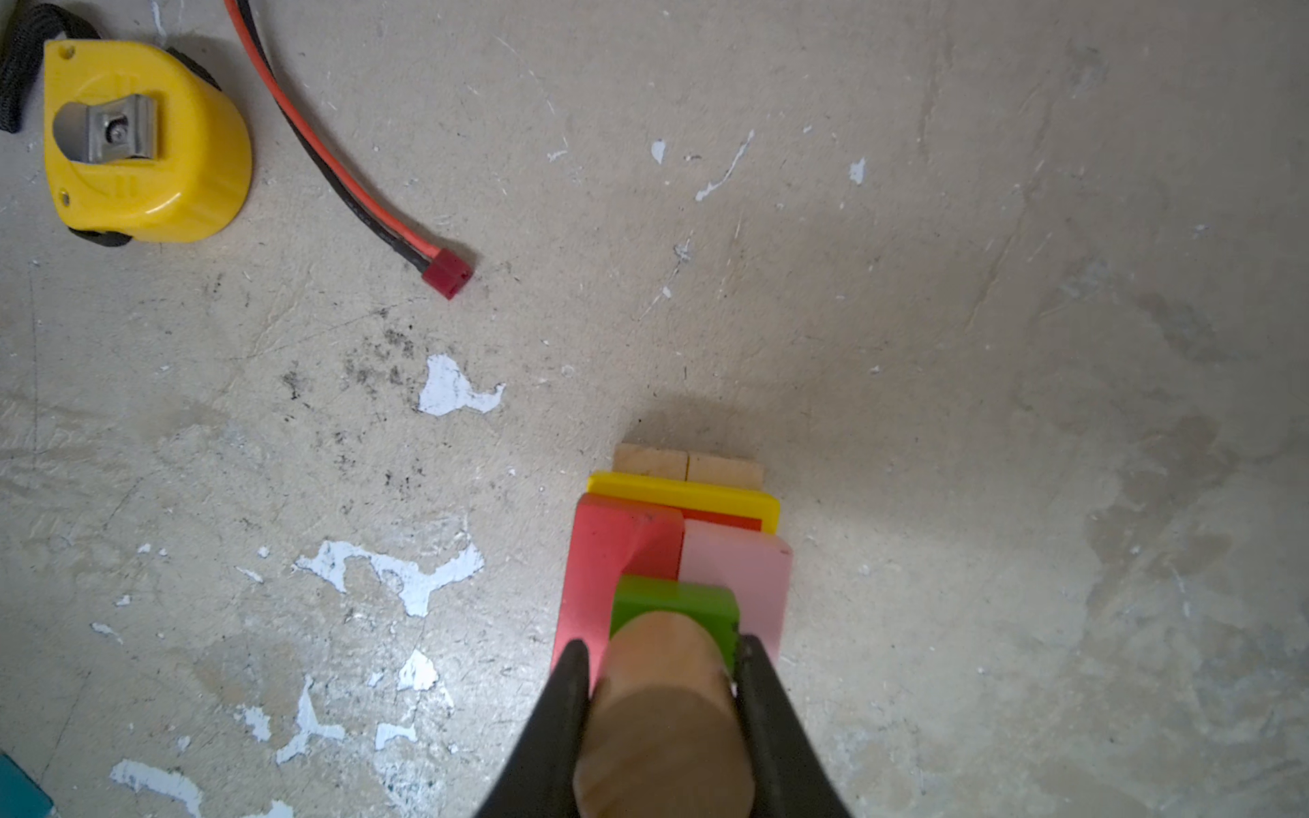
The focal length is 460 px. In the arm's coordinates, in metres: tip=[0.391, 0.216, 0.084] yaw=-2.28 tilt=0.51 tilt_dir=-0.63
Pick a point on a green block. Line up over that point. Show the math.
Green block: at (673, 601)
Where the gripper would land: (648, 669)
Gap right in the image ≈ 0.006 m
Gap up in the image ≈ 0.009 m
Image right, in the arm's axes = (cos(yaw), sin(yaw)) = (cos(-2.28), sin(-2.28)) = (-0.651, -0.759)
Image up, in the arm's axes = (-sin(yaw), cos(yaw)) = (0.759, -0.651)
Move = gap right * image right + gap up * image up = 0.006 * (-0.651, -0.759) + 0.009 * (0.759, -0.651) = (0.003, -0.010) m
Goal = tip + move = (0.391, 0.216) + (0.003, -0.010) = (0.394, 0.206) m
Distance to move = sqrt(0.003^2 + (-0.010)^2) = 0.010 m
Lined up before the move (within 0.02 m)? 0.010 < 0.02, so yes
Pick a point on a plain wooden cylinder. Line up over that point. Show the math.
Plain wooden cylinder: at (663, 714)
Where the gripper would land: (648, 669)
Gap right in the image ≈ 0.003 m
Gap up in the image ≈ 0.007 m, ignoring height (the point only appears below the landing spot because of the viewpoint)
Image right, in the arm's axes = (cos(yaw), sin(yaw)) = (cos(-2.28), sin(-2.28)) = (-0.651, -0.759)
Image up, in the arm's axes = (-sin(yaw), cos(yaw)) = (0.759, -0.651)
Move = gap right * image right + gap up * image up = 0.003 * (-0.651, -0.759) + 0.007 * (0.759, -0.651) = (0.003, -0.007) m
Goal = tip + move = (0.391, 0.216) + (0.003, -0.007) = (0.394, 0.209) m
Distance to move = sqrt(0.003^2 + (-0.007)^2) = 0.008 m
Lined up before the move (within 0.02 m)? 0.008 < 0.02, so yes
